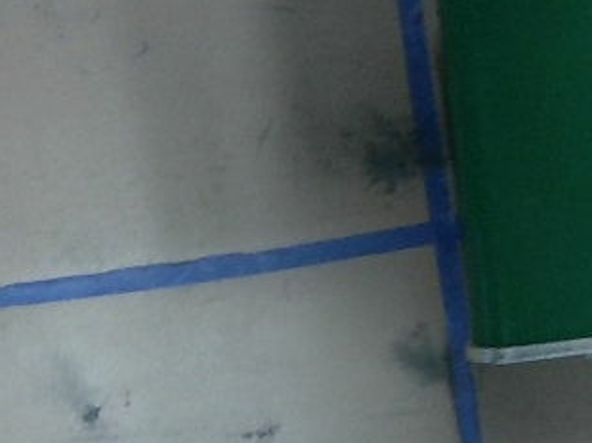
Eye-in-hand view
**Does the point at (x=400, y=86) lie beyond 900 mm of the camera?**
no

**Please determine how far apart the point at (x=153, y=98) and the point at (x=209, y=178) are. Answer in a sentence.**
They're about 40 mm apart.

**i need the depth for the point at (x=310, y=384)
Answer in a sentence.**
The point at (x=310, y=384) sits about 383 mm away.

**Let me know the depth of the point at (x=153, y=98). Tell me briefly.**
Roughly 373 mm.

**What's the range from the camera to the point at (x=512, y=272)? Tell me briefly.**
About 315 mm.

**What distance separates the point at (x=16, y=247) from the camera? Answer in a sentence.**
The point at (x=16, y=247) sits about 373 mm away.

